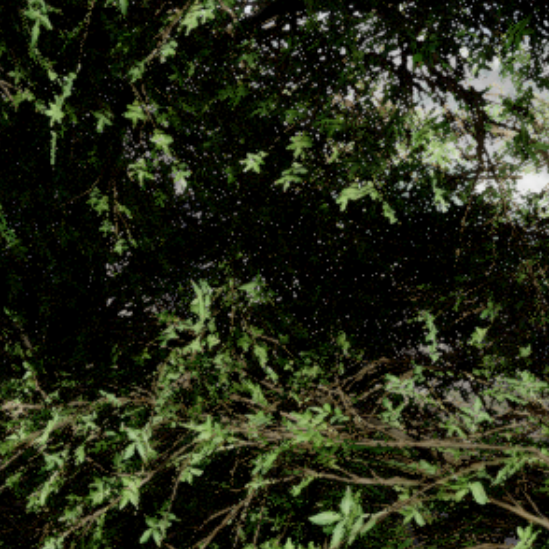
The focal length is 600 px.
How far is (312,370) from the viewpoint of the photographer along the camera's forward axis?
3.72 meters

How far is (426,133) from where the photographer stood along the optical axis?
7.31ft

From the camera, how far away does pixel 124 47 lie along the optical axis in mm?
2009

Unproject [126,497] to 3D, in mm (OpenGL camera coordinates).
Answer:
(-620, -930, -2305)

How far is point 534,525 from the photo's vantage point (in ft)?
6.45

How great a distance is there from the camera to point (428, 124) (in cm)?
220

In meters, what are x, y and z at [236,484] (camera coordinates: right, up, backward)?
(-0.26, -1.41, -3.78)

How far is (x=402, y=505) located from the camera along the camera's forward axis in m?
1.68

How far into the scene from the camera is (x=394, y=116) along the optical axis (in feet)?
7.47

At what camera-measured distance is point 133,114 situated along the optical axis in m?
2.76

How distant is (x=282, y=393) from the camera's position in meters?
3.01

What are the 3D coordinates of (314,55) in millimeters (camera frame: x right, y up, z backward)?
(139, 860, -2714)
